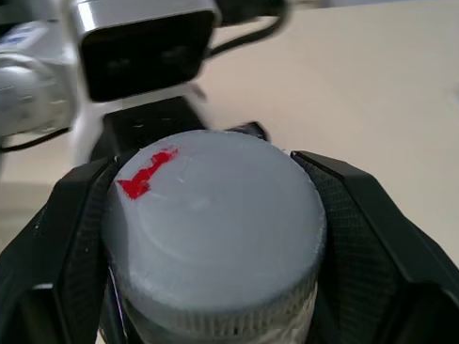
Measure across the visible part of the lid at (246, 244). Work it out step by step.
True span ~ 4.2 cm
Opposite edges: (105, 244), (324, 244)
Span in pixels = 324 - 105 = 219 px
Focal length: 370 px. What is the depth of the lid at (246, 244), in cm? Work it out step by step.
Depth = focal length * true span / span in pixels = 370 * 4.2 / 219 = 7.1 cm
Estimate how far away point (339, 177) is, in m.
0.077
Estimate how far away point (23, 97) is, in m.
0.199
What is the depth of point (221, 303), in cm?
6.3
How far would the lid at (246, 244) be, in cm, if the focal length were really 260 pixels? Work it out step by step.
Depth = focal length * true span / span in pixels = 260 * 4.2 / 219 = 5.0 cm
